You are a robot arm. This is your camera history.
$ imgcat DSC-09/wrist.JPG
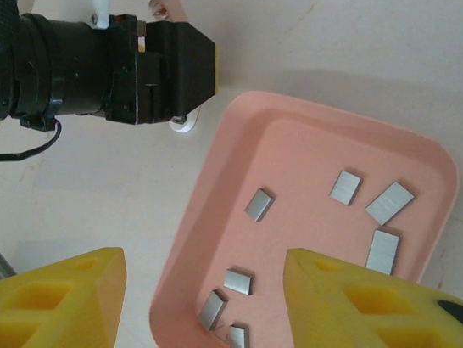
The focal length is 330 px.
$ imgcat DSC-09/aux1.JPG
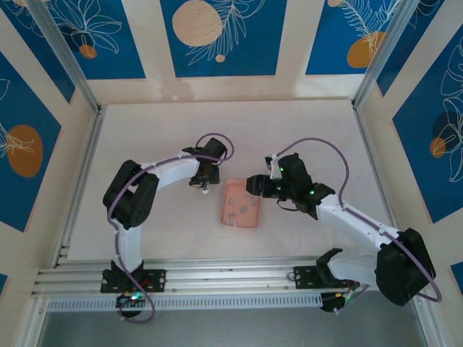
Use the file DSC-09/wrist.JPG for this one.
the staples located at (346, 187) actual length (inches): 0.7
